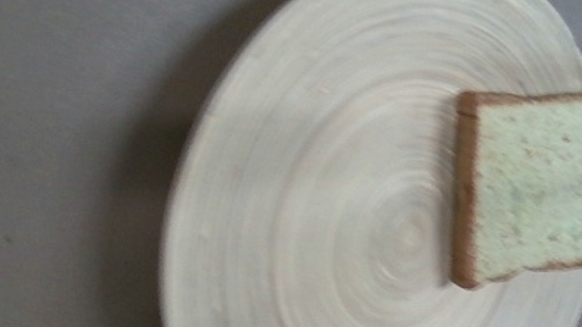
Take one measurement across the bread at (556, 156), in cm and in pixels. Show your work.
Physical size ≈ 10.8 cm
Opposite edges: (555, 268), (557, 95)
Apparent size = sqrt((557 - 555)^2 + (268 - 95)^2) = 173 px
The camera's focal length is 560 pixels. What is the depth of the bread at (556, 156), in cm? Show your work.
Distance = focal length * physical size / apparent size = 560 * 10.8 / 173 = 35.0 cm
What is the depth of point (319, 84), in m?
0.254
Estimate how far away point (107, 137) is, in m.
0.233
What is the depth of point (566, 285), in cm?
39.0
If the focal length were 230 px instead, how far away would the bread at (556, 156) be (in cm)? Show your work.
Distance = focal length * physical size / apparent size = 230 * 10.8 / 173 = 14.4 cm
